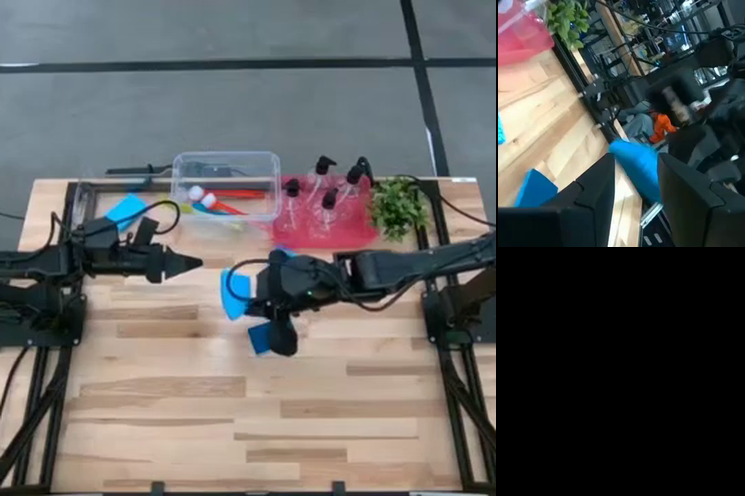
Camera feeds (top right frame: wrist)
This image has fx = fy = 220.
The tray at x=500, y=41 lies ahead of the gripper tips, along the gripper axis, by 12.7 inches.
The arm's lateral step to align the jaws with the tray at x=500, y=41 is 8.7 inches left.
